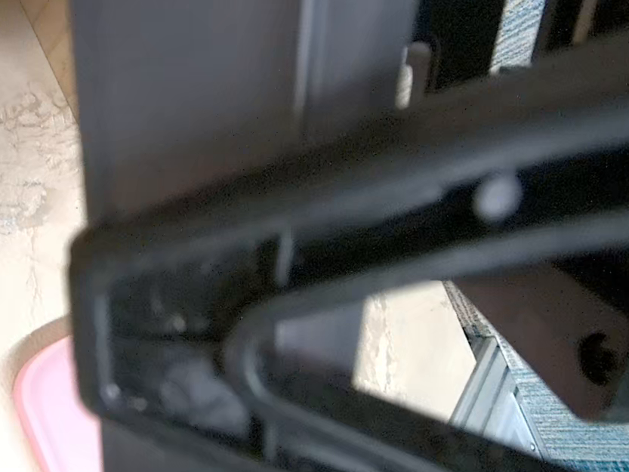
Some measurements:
**Can you tell me whether the surface at [44, 221] or the surface at [1, 339] is closer to the camera?**
surface at [1, 339]

**Judging by depth only, is the surface at [28, 148] nearer to the viewer than the surface at [4, 396]?**
No.

**What's the camera depth reading for the surface at [18, 124] in centimetres?**
27.6

**I'd like to know the distance between the surface at [28, 148] and the surface at [8, 303]. Report lengths in centimetres.**
8.9

**Give me the depth of the surface at [8, 303]. Report lengths in centimetres.**
24.4

**From where this photo was taken, how far away is the surface at [31, 268] in centimetres?**
25.8

